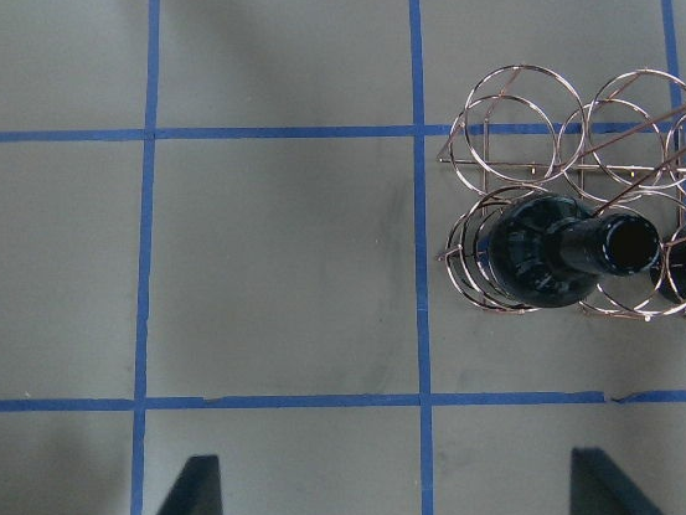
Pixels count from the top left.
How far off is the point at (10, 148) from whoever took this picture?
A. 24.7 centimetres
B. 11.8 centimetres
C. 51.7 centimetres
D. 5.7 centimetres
C
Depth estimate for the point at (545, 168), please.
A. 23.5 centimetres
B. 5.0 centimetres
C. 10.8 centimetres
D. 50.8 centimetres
D
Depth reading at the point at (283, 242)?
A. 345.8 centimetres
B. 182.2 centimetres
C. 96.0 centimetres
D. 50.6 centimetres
D
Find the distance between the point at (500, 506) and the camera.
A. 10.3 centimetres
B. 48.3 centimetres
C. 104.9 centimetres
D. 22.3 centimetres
B
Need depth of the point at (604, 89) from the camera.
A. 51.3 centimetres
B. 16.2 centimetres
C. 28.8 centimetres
A
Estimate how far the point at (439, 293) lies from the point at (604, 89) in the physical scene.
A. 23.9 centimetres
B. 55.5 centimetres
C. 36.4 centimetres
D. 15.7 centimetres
A
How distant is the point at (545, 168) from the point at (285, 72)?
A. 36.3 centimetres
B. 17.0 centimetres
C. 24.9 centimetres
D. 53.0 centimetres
C
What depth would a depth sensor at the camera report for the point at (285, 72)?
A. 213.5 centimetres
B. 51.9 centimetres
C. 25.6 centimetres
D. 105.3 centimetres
B
